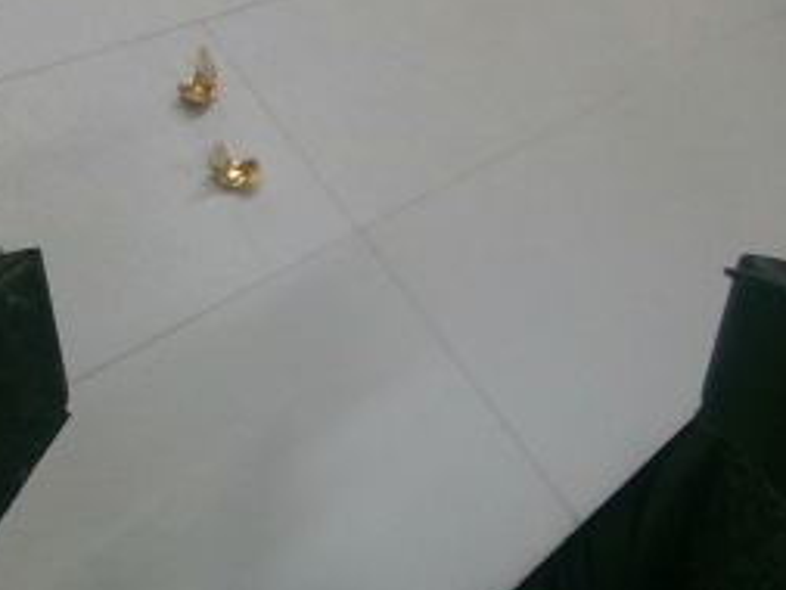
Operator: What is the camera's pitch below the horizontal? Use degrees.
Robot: 56
